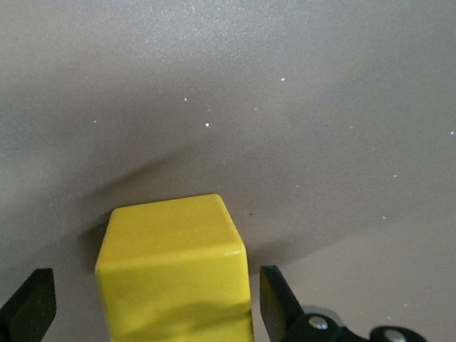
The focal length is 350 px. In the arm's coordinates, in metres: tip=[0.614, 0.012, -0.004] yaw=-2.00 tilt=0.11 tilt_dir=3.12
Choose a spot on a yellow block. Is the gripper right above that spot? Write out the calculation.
Yellow block: at (174, 277)
Where the gripper would land: (157, 273)
Offset right in the picture ≈ 0.007 m
Offset up in the picture ≈ 0.019 m
Picture right, in the arm's axes = (cos(yaw), sin(yaw)) = (cos(-2.00), sin(-2.00)) = (-0.416, -0.909)
Picture up, in the arm's axes = (-sin(yaw), cos(yaw)) = (0.909, -0.416)
Move = offset right * picture right + offset up * picture up = 0.007 * (-0.416, -0.909) + 0.019 * (0.909, -0.416) = (0.014, -0.014) m
New position = tip + move = (0.614, 0.012) + (0.014, -0.014) = (0.628, -0.002) m
Length of the move = sqrt(0.014^2 + (-0.014)^2) = 0.01980 m
Lined up (within 0.02 m)? 0.01980 < 0.02, so yes
